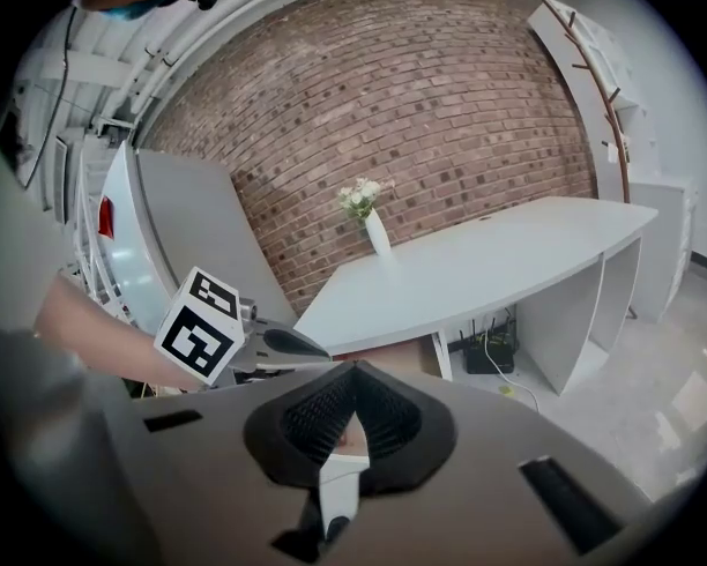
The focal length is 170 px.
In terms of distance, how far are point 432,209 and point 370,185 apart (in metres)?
0.322

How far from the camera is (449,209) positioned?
2.325 ft

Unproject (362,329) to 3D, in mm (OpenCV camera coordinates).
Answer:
(16, 88, 322)

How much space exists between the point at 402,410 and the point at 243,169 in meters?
1.131

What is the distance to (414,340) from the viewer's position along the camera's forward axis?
487mm

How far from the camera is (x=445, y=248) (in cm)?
52.2

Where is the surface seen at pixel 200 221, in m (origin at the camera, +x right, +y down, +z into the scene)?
(-0.586, -0.233, 0.526)

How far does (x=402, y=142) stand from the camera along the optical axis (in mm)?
626

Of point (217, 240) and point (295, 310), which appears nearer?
point (217, 240)

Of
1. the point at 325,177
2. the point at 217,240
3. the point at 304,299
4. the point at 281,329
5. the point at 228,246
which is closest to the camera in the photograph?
the point at 281,329

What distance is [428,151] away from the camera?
626 millimetres

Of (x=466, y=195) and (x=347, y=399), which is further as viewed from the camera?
(x=466, y=195)

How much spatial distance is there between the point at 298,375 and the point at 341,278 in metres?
0.590

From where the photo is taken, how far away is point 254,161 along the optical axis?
0.727 meters

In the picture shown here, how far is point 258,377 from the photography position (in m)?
0.160

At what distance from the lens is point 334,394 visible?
7.8 centimetres

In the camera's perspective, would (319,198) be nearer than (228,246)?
No

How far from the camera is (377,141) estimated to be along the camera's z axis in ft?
2.098

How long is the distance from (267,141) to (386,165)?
0.608m

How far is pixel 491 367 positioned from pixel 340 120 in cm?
141.7

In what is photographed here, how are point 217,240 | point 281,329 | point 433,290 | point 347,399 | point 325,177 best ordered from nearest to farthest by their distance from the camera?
1. point 347,399
2. point 281,329
3. point 433,290
4. point 217,240
5. point 325,177

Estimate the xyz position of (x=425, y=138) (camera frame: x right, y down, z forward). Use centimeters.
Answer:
(31.4, -63.8, 60.1)

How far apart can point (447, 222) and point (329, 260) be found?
60.5cm
